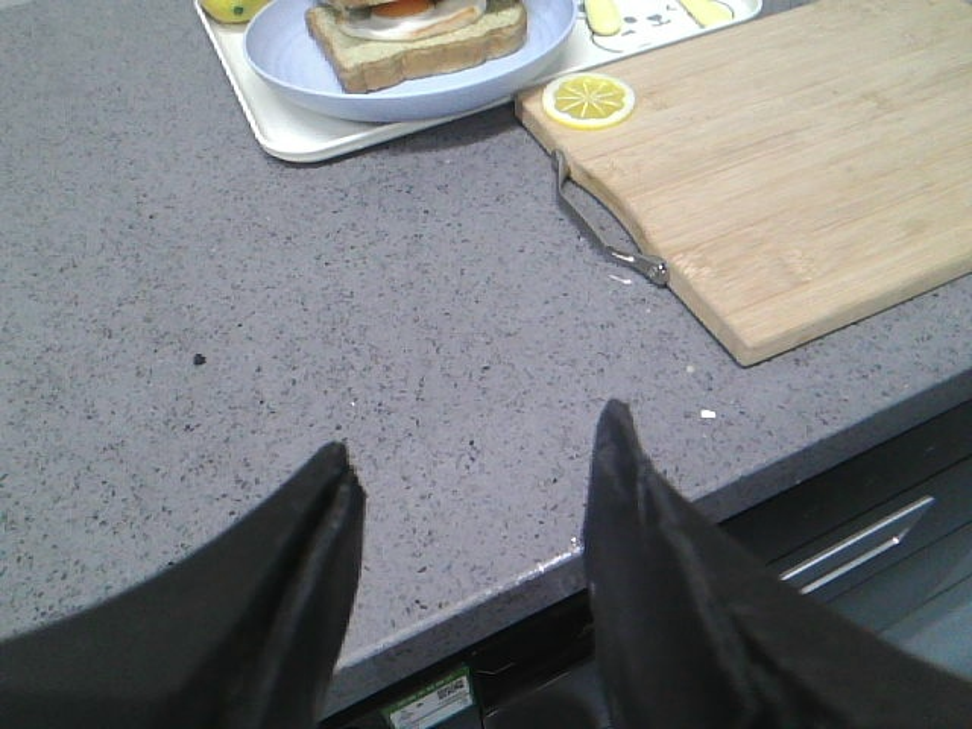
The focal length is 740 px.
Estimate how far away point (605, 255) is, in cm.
39.3
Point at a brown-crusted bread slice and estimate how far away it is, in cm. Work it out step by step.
Pixel: (366, 64)
Edge pixels: (322, 49), (521, 43)
Span in pixels = sqrt((521 - 322)^2 + (49 - 43)^2) = 199 px
True span: about 13.4 cm
Distance from the camera = focal length * true span / span in pixels = 740 * 13.4 / 199 = 49.8 cm
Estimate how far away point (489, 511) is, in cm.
30.3
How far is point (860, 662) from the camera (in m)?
0.067
